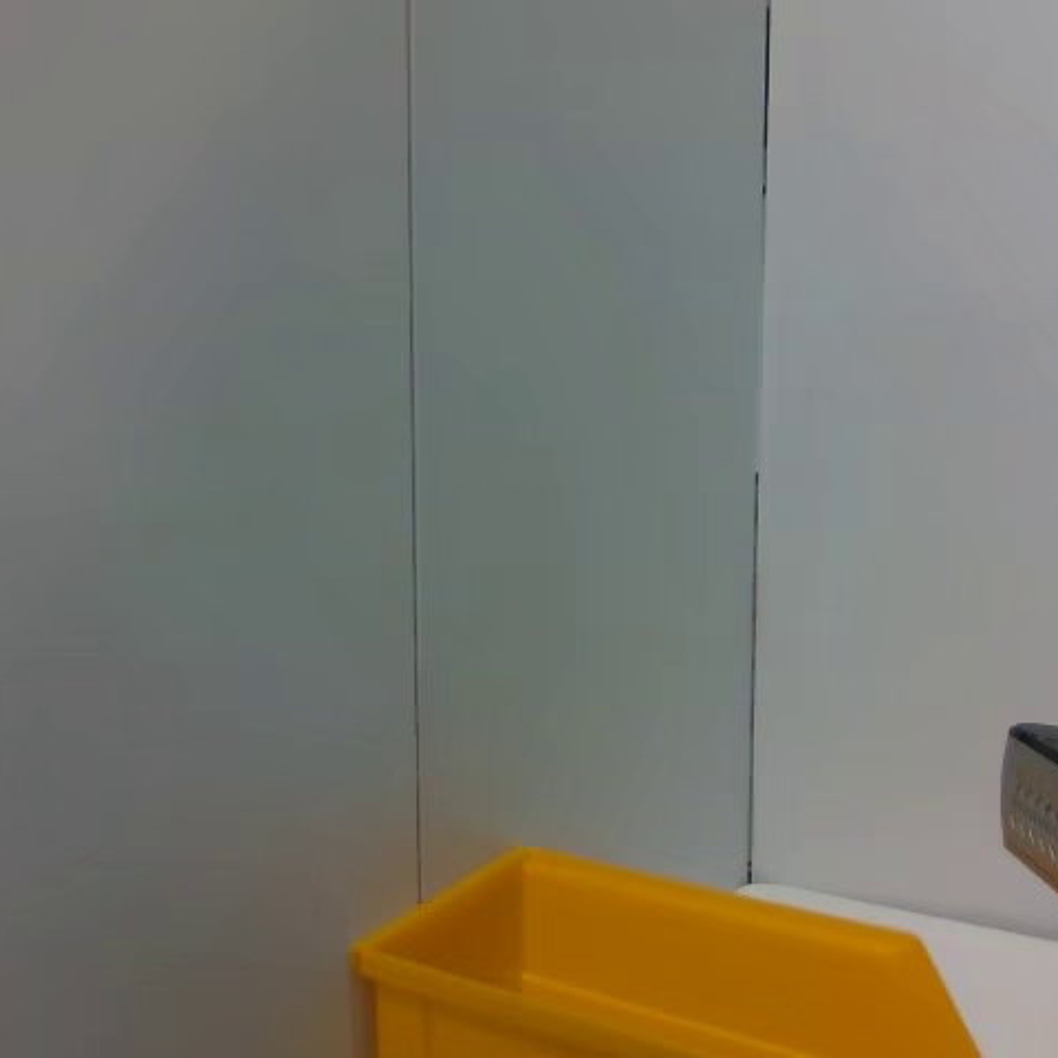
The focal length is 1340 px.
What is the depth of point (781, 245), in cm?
84.7
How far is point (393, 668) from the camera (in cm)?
54.6
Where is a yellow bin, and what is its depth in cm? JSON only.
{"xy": [549, 957], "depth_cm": 63.0}
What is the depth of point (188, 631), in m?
0.445
